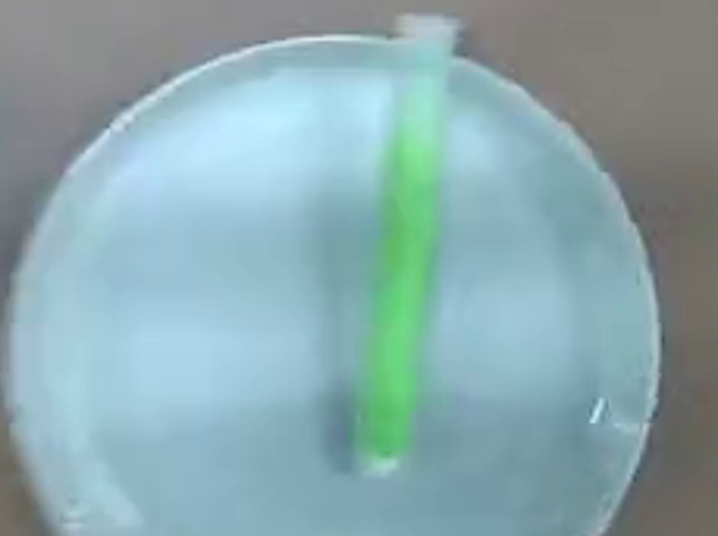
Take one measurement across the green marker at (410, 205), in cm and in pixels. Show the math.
Real span ≈ 13.1 cm
Opposite edges: (381, 470), (431, 18)
Span in the image = √((431 - 381)² + (470 - 18)²) = 455 px
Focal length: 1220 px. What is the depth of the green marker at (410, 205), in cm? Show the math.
Distance from the camera = focal length × real span / span in the image = 1220 × 13.1 / 455 = 35.1 cm
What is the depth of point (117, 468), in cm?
35.3
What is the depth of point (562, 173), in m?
0.348
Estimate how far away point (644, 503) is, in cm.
37.2
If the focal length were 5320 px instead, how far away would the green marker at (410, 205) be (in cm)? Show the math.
Distance from the camera = focal length × real span / span in the image = 5320 × 13.1 / 455 = 153.2 cm
